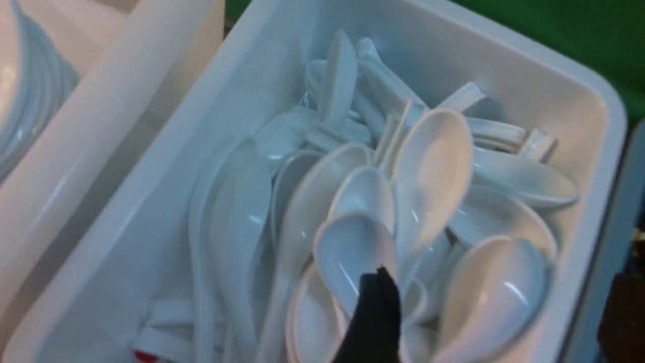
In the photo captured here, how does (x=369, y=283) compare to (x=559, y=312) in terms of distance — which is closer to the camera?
(x=369, y=283)

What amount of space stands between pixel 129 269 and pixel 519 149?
23.2 centimetres

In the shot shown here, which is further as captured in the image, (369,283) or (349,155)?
(349,155)

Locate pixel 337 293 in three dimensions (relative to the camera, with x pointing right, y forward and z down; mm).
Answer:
(3, 230, 52)

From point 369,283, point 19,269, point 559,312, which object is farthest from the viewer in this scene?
point 559,312

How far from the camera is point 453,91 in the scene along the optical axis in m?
0.292

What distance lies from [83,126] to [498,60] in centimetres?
22.4

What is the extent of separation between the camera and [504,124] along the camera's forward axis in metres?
0.290

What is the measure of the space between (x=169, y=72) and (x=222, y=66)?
0.030 m

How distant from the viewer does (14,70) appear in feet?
0.606

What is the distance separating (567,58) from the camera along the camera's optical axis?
27.3 cm

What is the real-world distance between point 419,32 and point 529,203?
12.0 cm

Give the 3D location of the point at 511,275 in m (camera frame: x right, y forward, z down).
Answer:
(0.092, 0.235, 0.044)

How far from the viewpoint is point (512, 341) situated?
0.746ft

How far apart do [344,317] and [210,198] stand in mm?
94

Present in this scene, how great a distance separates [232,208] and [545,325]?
168mm

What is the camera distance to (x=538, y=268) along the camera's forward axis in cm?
23.8

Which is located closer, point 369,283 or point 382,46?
point 369,283

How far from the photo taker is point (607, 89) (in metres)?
0.273

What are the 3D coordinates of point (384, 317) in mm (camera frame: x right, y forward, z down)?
(11, 95, 26)

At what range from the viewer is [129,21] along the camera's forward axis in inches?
7.84

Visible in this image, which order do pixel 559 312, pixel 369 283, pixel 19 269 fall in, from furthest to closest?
pixel 559 312, pixel 19 269, pixel 369 283

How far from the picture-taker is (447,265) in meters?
0.260
